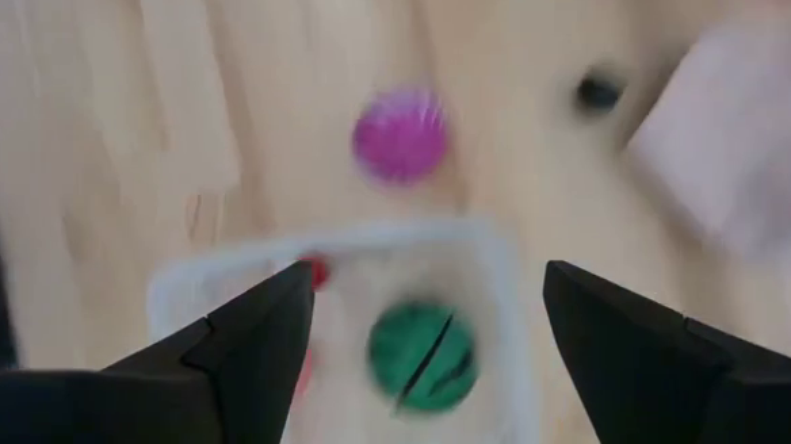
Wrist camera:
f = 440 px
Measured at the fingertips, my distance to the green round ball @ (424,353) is 121 millimeters.
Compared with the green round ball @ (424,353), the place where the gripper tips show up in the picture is higher.
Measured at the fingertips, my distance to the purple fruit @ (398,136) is 134 millimeters.
